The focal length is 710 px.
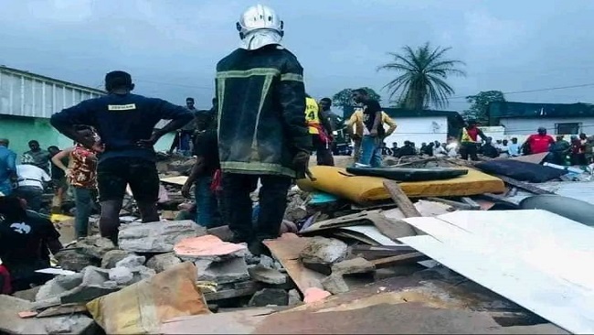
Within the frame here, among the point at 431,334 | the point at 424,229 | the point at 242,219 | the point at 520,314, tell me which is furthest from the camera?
the point at 242,219

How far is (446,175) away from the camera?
5684 mm

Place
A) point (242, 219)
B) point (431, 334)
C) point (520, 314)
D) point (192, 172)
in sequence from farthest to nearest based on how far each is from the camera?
point (192, 172) > point (242, 219) > point (520, 314) > point (431, 334)

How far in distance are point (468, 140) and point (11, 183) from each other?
26.9 ft

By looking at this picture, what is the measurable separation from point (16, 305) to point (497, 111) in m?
40.9

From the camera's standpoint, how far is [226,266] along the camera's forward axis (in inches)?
149

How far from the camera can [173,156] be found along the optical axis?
615 inches

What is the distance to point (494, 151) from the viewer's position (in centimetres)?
1639

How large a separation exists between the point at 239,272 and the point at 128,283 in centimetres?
59

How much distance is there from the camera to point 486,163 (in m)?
6.91

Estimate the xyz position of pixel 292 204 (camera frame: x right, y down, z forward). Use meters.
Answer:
(-0.04, 0.39, 7.53)

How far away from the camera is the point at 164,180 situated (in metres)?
12.1

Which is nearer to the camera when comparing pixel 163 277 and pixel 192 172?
pixel 163 277

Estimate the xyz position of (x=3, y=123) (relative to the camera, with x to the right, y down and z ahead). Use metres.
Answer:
(-8.43, -1.27, 20.38)

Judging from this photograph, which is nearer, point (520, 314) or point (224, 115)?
point (520, 314)

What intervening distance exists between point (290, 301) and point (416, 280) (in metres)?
0.65

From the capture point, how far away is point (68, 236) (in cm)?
849

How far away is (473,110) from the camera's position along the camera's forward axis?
2148 inches

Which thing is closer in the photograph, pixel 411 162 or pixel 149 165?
pixel 149 165

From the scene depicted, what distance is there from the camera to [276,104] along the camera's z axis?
4.62 m

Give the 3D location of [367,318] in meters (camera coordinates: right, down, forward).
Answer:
(0.28, 0.59, 2.77)

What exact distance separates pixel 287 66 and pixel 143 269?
1.63 metres

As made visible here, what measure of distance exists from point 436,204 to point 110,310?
2858 millimetres
